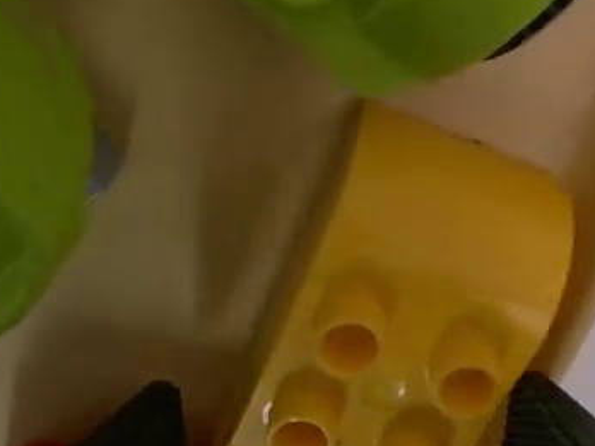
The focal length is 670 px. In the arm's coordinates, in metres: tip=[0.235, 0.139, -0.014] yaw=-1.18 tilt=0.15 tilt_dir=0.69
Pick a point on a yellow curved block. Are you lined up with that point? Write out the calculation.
Yellow curved block: pixel (441, 226)
Going straight down, the gripper lands at: (348, 414)
Error right in the picture ~ 0.012 m
Error up in the picture ~ 0.031 m
Picture right, in the arm's axes = (cos(yaw), sin(yaw)) = (cos(-1.18), sin(-1.18)) = (0.381, -0.925)
Picture up, in the arm's axes = (-sin(yaw), cos(yaw)) = (0.925, 0.381)
Move = error right * picture right + error up * picture up = 0.012 * (0.381, -0.925) + 0.031 * (0.925, 0.381) = (0.033, 0.001) m
Target = tip + move = (0.235, 0.139) + (0.033, 0.001) = (0.268, 0.140) m
Length of the move = sqrt(0.033**2 + 0.001**2) = 0.033 m
Lined up (within 0.02 m)? 0.033 >= 0.02, so no
